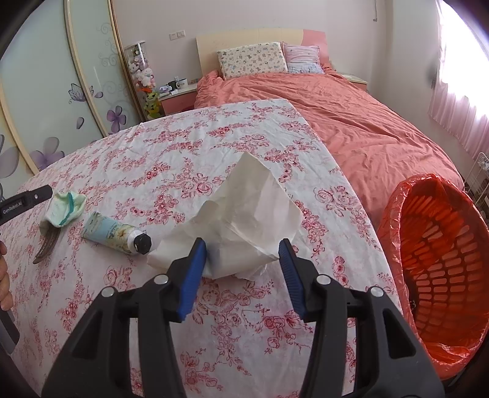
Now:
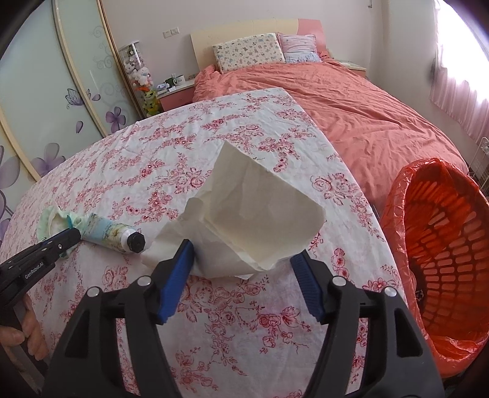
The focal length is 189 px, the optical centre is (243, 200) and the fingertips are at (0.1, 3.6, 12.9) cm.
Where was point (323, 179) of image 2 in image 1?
[325, 191]
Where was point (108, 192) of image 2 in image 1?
[111, 191]
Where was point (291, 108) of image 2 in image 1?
[296, 120]
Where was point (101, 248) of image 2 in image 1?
[104, 247]
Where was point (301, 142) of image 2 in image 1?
[305, 154]
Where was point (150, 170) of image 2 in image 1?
[155, 173]
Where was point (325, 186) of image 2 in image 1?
[328, 198]
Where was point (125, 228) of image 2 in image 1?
[132, 229]
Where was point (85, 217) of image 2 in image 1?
[86, 215]
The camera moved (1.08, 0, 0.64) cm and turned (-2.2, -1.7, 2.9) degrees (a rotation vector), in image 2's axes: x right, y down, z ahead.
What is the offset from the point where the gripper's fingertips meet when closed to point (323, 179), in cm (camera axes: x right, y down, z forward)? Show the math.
In image 1: (325, 191)
Lens distortion: small
Corrected for the turn = (325, 191) rotated by (2.2, 1.7, -2.9) degrees = (331, 179)
Parallax in x = 331 − 323 = 8 px, too small to triangulate
Depth by eye ≈ 16.1 cm
Right of the camera ≈ 7.3 cm
Down from the camera ≈ -1.9 cm
Offset = (right, down, depth) − fingertips = (7.3, -1.9, 16.1) − (0.1, 3.6, 12.9) = (7.2, -5.5, 3.2) cm
If I closed now, would that point be between the fingertips? no
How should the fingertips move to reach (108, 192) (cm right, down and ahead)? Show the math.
In image 1: (111, 191)
Lens distortion: too large to triangulate
Depth by eye ≈ 20.8 cm
Right of the camera ≈ -18.4 cm
Down from the camera ≈ -1.0 cm
Offset = (right, down, depth) − fingertips = (-18.4, -1.0, 20.8) − (0.1, 3.6, 12.9) = (-18.5, -4.6, 7.9) cm
If I closed now, would that point be between the fingertips? no
